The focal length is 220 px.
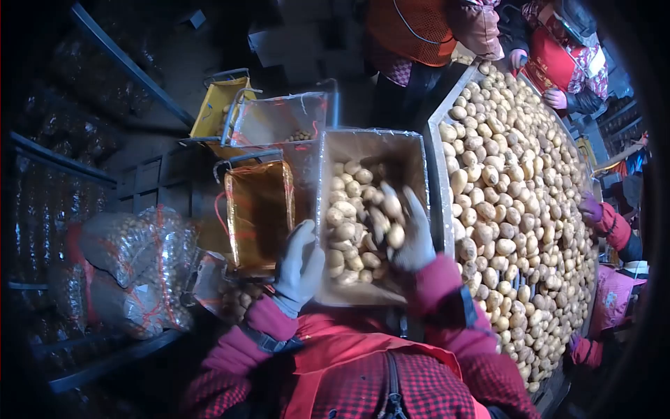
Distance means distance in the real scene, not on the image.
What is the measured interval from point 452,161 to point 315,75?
46.46 inches

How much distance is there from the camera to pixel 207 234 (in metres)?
1.20

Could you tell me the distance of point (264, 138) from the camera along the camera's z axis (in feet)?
2.83

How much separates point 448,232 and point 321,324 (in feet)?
1.18

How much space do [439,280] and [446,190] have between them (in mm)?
223

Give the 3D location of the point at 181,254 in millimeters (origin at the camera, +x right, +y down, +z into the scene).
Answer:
(-753, 215, 892)

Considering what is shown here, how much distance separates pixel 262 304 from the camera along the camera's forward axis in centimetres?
32.3

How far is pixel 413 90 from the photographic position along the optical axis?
2.150 feet

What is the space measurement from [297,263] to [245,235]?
36.7 centimetres

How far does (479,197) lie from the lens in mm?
424

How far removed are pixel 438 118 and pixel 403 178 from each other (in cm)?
21.7

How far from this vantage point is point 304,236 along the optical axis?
1.167 feet

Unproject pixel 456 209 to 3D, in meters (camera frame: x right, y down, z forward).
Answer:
(0.279, -0.007, 0.417)

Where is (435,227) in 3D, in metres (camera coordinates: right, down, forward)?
(0.227, 0.032, 0.420)

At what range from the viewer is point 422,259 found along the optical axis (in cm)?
31.5

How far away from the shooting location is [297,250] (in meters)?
0.35

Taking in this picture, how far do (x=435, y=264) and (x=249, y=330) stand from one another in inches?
12.74

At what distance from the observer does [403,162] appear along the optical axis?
0.56 metres
